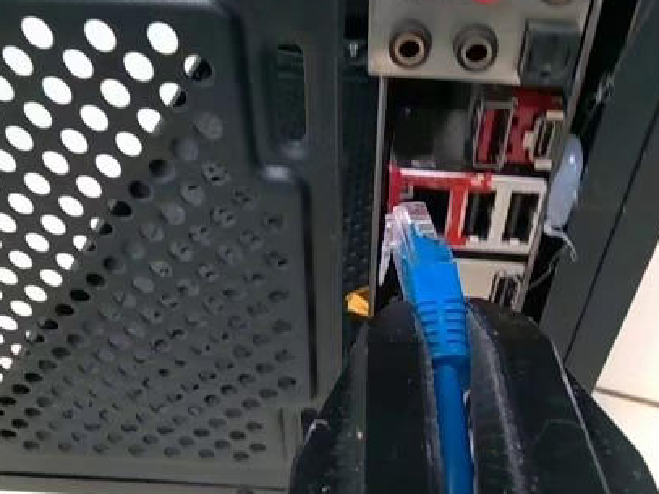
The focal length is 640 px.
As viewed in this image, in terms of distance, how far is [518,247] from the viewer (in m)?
0.136

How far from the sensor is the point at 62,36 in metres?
0.110

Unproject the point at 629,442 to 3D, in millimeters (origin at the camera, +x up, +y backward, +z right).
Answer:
(-21, -64, 31)

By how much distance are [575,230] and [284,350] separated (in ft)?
0.249

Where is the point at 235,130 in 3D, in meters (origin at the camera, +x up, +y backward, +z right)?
(0.021, -0.119, -0.017)

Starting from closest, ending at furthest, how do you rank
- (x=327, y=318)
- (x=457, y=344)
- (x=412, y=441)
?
1. (x=412, y=441)
2. (x=457, y=344)
3. (x=327, y=318)

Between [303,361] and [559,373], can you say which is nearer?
[559,373]

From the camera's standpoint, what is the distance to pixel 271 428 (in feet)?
0.593

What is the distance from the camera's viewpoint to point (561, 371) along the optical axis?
0.071 m

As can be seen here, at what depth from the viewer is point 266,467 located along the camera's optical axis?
0.637 ft

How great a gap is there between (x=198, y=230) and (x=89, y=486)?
11.8cm

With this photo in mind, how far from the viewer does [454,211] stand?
0.131m

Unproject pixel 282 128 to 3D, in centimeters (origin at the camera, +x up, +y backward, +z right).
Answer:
(2.2, -11.9, -0.8)

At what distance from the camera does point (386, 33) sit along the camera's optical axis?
0.351 feet

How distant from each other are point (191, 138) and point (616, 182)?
0.082 metres

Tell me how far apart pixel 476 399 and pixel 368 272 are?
66 mm

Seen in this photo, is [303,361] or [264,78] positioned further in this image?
[303,361]

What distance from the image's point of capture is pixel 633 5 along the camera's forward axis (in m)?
0.101

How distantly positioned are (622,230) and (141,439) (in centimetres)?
14.2

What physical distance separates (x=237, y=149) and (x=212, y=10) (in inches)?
1.02

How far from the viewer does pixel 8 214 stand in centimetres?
13.6

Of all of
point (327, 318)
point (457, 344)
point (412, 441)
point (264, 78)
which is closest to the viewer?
point (412, 441)

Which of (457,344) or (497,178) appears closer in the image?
(457,344)
